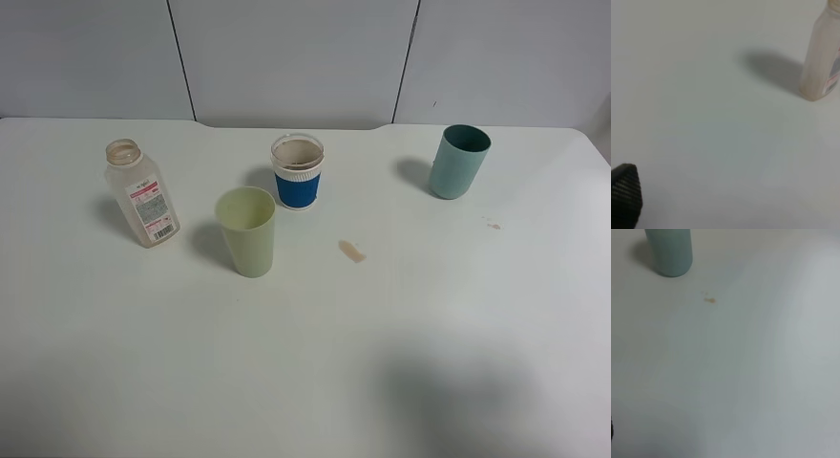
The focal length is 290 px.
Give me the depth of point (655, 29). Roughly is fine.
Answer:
520 mm
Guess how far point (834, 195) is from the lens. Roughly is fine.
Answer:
320 mm
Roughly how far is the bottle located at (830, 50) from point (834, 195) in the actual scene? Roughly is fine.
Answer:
165 mm
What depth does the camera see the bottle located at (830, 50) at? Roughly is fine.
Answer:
336 mm
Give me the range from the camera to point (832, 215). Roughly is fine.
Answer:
306 mm
